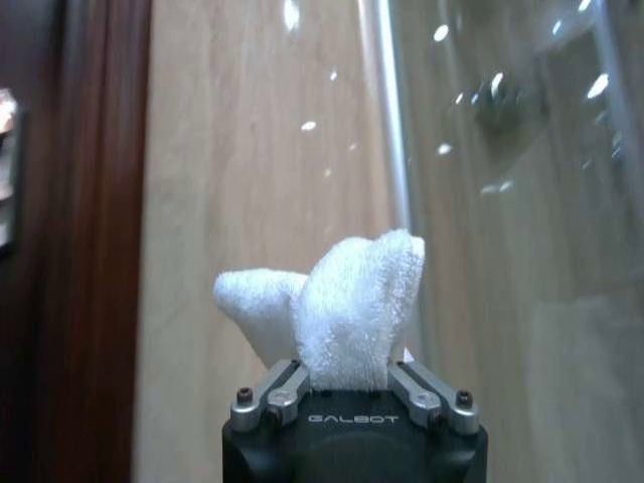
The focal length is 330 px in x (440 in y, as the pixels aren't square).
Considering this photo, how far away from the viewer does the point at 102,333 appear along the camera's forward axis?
0.307 meters

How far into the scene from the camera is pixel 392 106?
0.773 metres

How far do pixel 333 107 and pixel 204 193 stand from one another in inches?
12.80

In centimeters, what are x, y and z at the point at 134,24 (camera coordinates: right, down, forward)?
(-21.7, -18.7, 36.9)

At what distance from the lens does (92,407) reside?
294 millimetres

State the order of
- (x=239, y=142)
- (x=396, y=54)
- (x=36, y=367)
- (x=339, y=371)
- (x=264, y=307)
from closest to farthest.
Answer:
(x=339, y=371), (x=264, y=307), (x=36, y=367), (x=239, y=142), (x=396, y=54)

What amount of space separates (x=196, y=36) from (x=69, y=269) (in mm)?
278

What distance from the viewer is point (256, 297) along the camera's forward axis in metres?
0.204

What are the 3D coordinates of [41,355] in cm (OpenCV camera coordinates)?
(-26.3, 7.8, 30.1)

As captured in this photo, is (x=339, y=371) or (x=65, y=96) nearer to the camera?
(x=339, y=371)

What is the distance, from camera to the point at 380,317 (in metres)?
0.161

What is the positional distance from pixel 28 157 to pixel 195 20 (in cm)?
23.6

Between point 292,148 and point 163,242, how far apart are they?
24.6 centimetres

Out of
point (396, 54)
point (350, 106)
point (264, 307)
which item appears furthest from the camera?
point (396, 54)

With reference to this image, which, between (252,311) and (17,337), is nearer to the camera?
(252,311)

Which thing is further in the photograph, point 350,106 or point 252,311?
point 350,106

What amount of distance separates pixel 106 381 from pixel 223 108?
0.294 m

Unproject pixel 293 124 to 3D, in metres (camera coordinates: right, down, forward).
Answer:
(-0.055, -0.154, 0.557)

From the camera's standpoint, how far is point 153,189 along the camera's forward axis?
14.71 inches

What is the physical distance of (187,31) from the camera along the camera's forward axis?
0.437m

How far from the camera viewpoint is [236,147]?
0.465 m

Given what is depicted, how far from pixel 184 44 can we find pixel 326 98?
0.912 ft

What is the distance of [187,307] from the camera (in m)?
0.380
